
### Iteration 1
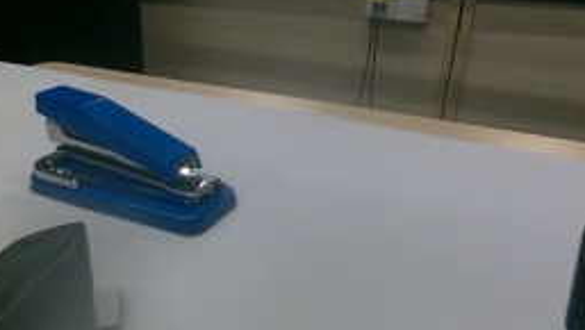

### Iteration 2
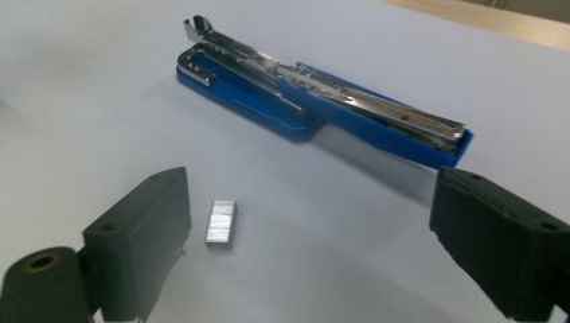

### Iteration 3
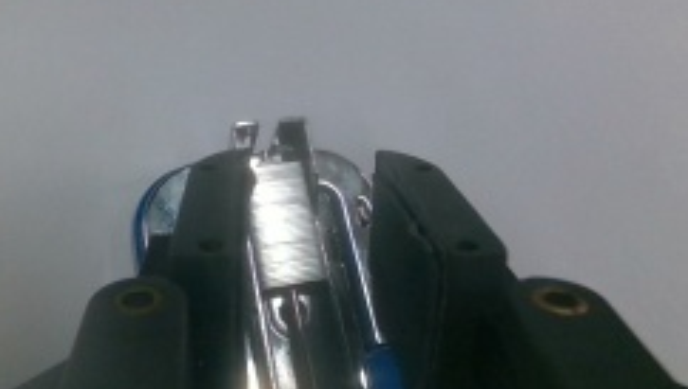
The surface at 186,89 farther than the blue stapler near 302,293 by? 6.3 cm.
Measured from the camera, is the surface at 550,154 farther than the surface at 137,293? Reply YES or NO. YES
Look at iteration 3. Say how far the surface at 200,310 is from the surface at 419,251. Best guess: 2.7 cm.
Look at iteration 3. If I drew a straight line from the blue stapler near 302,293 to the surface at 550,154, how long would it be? approx 10.4 cm
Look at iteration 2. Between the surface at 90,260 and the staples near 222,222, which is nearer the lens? The surface at 90,260, it seems.
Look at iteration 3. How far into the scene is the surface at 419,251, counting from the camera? That's 7.7 cm.
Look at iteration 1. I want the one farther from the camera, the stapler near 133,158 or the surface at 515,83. The surface at 515,83 sits farther back.
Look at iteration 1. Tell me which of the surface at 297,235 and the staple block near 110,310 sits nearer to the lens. The staple block near 110,310, it seems.
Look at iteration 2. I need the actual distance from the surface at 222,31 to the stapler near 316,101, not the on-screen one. Around 16.7 cm, point to point.
